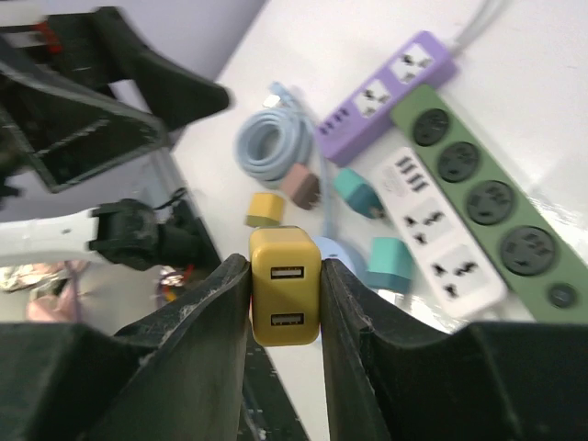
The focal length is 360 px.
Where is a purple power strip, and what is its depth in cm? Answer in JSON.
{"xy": [424, 60], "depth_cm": 34.5}
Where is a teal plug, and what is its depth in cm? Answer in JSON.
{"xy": [389, 271], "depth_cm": 30.6}
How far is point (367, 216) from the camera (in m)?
0.36
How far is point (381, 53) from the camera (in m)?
0.42
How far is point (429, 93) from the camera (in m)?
0.34
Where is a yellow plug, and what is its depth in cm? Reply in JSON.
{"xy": [285, 256], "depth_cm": 13.1}
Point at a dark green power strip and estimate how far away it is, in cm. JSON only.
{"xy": [536, 262], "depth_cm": 24.6}
